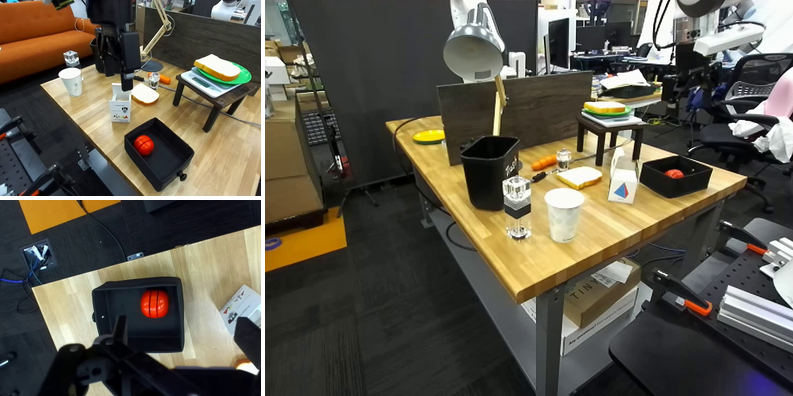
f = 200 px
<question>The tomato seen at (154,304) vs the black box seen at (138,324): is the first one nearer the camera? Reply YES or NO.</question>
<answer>YES</answer>
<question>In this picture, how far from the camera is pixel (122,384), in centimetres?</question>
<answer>around 9.7 cm</answer>
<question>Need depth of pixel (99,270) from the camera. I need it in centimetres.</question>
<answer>around 44.1 cm</answer>
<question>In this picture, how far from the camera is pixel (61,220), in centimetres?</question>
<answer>around 120.2 cm</answer>
